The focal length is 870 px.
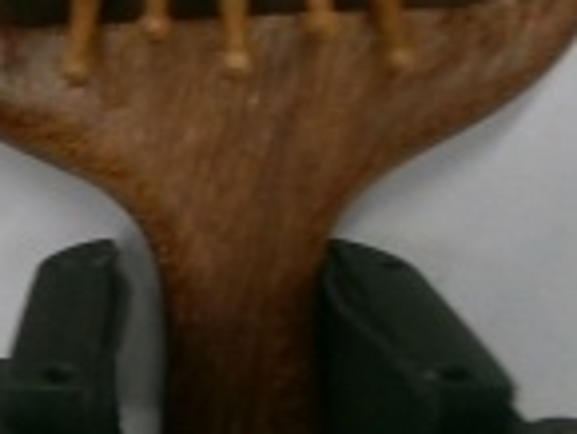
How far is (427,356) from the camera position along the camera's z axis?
7.5cm

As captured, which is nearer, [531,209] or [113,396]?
[113,396]

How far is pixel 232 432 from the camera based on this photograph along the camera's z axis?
3.43 inches

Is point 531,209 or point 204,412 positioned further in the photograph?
point 531,209

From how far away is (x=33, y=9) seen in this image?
8.1 cm

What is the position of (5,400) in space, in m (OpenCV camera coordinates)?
(-0.023, 0.015, 0.068)

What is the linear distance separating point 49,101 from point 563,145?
0.213ft

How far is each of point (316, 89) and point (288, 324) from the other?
23 millimetres

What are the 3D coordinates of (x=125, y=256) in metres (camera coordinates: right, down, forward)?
(-0.019, 0.005, 0.097)

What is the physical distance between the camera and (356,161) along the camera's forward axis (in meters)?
0.088

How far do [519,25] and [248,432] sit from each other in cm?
4.8

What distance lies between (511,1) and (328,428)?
0.045 m

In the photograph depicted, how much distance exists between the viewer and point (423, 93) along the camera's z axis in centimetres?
8.9

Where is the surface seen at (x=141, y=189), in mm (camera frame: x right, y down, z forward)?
(-15, -3, 85)

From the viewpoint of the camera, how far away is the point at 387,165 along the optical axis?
90 millimetres

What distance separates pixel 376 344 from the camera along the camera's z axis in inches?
3.09

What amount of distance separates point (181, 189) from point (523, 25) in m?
0.037

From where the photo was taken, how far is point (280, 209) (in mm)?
87

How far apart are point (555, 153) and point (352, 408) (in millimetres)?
49

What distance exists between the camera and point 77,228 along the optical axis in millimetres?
107
